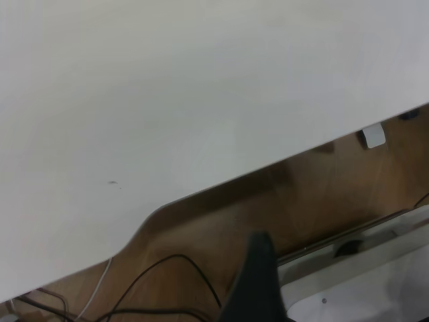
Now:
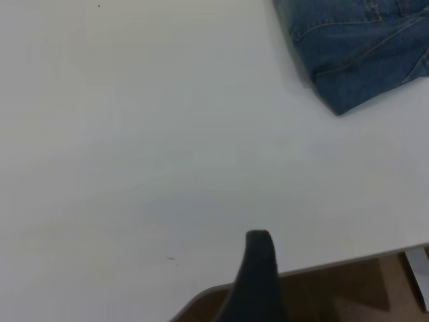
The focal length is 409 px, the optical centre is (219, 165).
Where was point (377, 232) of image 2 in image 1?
[330, 117]
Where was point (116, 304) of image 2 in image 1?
[52, 243]
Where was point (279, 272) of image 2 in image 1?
[229, 178]
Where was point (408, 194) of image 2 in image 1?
[362, 68]
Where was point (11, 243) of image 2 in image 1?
out of view
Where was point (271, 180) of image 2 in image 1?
[209, 70]
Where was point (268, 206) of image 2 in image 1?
[209, 103]
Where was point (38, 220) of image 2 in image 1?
out of view
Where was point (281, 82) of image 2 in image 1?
out of view
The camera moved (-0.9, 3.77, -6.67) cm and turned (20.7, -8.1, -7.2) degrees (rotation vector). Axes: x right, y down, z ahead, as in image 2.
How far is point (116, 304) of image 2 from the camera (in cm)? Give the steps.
In image 1: (52, 243)
Lens distortion: small
With the camera's turn undone = (52, 243) rotated by (-20.7, 8.1, 7.2) degrees = (80, 385)
Disparity in y = 385 - 304 = 81 px
Pixels from centre = 385 - 165 = 220 px
Depth = (focal length * move down - pixels from centre * move ahead) / disparity = (409 * 3.77 - 220 * (-6.67)) / 81 = (1541.93 - (-1467.4)) / 81 = 3009.33 / 81 = 37.2 cm
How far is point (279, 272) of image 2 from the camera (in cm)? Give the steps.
In image 1: (229, 178)
Lens distortion: small
With the camera's turn undone = (229, 178) rotated by (-20.7, 8.1, 7.2) degrees = (279, 341)
Disparity in y = 341 - 272 = 69 px
Pixels from centre = 341 - 165 = 176 px
Depth = (focal length * move down - pixels from centre * move ahead) / disparity = (409 * 3.77 - 176 * (-6.67)) / 69 = (1541.93 - (-1173.92)) / 69 = 2715.85 / 69 = 39.4 cm
